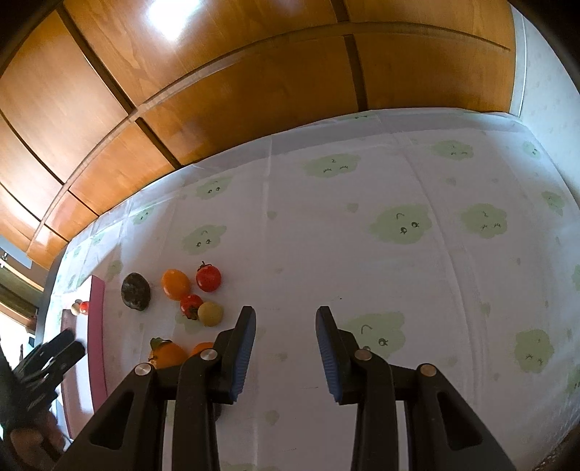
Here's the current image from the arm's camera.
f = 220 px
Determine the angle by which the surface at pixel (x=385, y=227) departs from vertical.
90 degrees

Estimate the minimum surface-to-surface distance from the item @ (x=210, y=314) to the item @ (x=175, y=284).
0.035 metres

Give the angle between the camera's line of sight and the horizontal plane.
54 degrees

